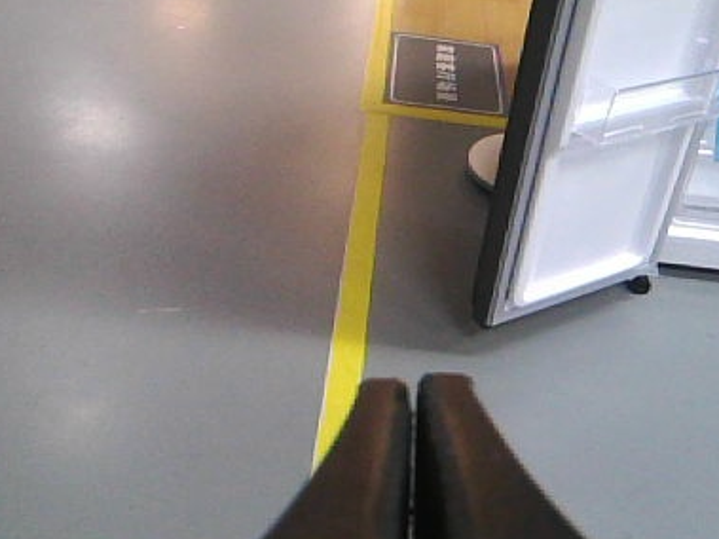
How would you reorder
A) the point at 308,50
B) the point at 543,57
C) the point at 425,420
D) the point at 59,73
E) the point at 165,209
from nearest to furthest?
the point at 425,420
the point at 543,57
the point at 165,209
the point at 59,73
the point at 308,50

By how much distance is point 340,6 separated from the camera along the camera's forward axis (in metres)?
2.673

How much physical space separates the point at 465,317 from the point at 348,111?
764 mm

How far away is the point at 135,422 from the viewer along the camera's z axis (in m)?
1.334

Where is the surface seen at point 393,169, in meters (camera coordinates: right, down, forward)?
(0.071, -0.208, 1.947)

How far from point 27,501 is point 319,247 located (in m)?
0.675

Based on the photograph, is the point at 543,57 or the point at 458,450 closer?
the point at 458,450

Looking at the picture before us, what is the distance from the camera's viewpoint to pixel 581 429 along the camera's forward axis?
1383 mm

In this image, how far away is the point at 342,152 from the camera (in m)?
1.991

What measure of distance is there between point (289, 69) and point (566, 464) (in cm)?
132.5

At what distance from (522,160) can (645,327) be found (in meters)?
0.466

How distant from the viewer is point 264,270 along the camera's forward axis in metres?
1.635

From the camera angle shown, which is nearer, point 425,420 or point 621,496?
point 425,420

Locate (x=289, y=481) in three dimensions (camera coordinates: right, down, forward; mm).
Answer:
(-92, 279, 1265)

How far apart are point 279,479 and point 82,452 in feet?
0.863

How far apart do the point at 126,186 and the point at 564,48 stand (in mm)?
950

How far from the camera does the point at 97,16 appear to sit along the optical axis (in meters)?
2.468

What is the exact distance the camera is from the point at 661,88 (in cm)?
134.5

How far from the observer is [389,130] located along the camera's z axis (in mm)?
2089

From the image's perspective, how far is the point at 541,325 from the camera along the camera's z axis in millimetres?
1572

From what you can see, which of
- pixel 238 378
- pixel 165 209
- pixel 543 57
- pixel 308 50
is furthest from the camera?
pixel 308 50

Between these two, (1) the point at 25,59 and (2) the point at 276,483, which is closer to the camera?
(2) the point at 276,483

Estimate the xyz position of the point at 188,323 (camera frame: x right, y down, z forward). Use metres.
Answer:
(-0.269, 0.085, 1.508)
